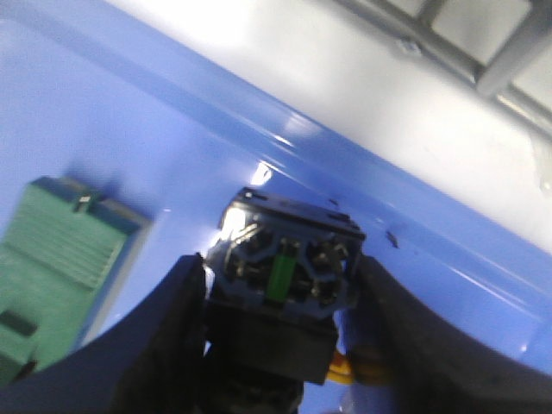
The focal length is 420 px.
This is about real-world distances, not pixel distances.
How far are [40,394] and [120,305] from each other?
14.7 cm

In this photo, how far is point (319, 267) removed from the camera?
10.7 cm

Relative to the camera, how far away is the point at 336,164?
16.1 centimetres

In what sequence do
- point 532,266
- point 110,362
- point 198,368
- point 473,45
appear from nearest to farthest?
point 110,362, point 198,368, point 532,266, point 473,45

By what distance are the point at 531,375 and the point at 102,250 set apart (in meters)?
0.147

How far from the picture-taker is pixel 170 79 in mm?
162

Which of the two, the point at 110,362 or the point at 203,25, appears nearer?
the point at 110,362

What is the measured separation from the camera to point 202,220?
193 mm

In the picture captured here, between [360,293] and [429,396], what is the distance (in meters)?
0.041

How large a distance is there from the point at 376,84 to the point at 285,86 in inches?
1.56

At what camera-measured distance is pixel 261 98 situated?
0.158 meters

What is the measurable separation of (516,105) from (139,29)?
14.8 cm

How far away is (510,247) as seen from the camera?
0.159 meters

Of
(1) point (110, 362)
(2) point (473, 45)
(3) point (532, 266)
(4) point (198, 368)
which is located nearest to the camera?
(1) point (110, 362)

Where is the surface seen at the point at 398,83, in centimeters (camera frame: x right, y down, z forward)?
(5.3, -4.6, 18.6)

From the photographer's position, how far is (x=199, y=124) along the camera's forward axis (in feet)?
0.615

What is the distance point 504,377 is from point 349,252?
4.9 cm

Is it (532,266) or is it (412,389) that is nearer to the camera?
(412,389)

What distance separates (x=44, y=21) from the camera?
0.596 feet

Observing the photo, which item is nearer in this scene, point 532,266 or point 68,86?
point 532,266

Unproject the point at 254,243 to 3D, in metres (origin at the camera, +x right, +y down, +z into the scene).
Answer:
(-0.006, 0.014, 0.107)

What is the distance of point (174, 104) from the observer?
0.611ft

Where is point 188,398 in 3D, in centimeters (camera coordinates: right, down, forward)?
(-2.0, 4.9, 9.8)
